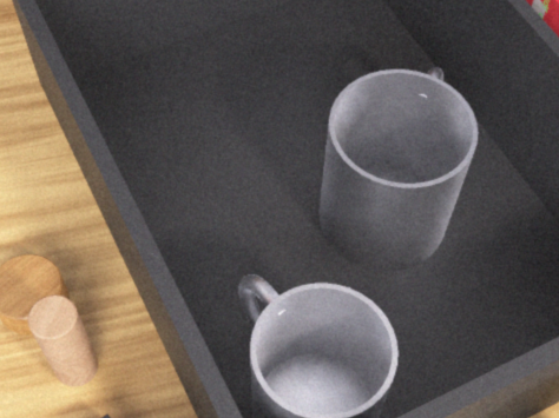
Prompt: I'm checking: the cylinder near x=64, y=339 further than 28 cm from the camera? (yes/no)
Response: yes

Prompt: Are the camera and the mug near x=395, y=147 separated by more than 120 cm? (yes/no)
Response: no

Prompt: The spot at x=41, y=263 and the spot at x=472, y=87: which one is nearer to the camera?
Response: the spot at x=41, y=263

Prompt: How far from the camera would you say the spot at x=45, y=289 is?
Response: 55.5 cm

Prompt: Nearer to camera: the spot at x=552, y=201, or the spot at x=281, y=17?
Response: the spot at x=552, y=201

